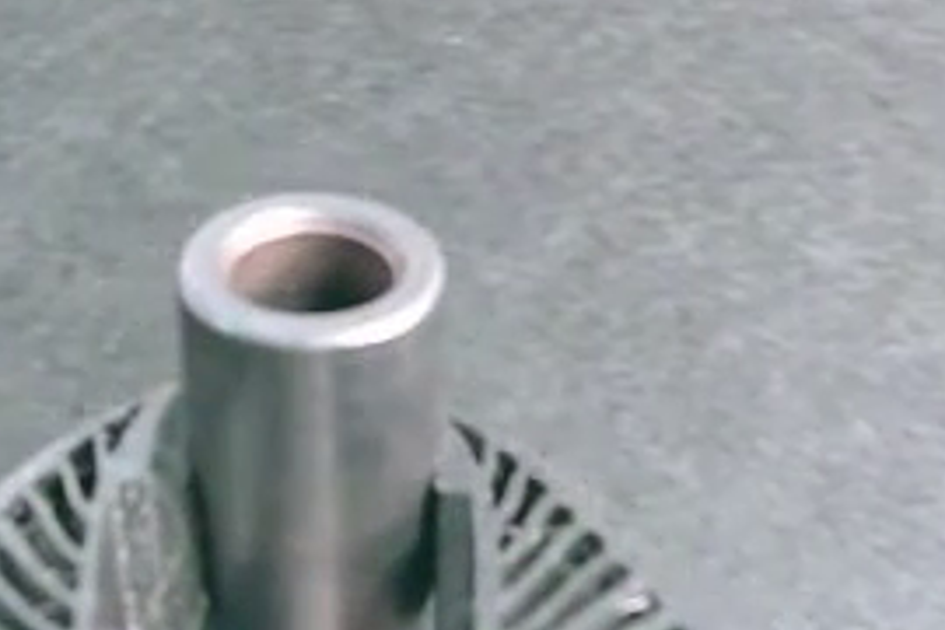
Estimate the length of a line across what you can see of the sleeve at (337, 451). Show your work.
Physical span ≈ 2.0 cm
Endpoints: (187, 451), (439, 451)
Apparent span = 439 - 187 = 252 px
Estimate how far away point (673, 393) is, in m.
0.201
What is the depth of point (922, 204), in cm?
21.9
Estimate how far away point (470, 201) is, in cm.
21.5
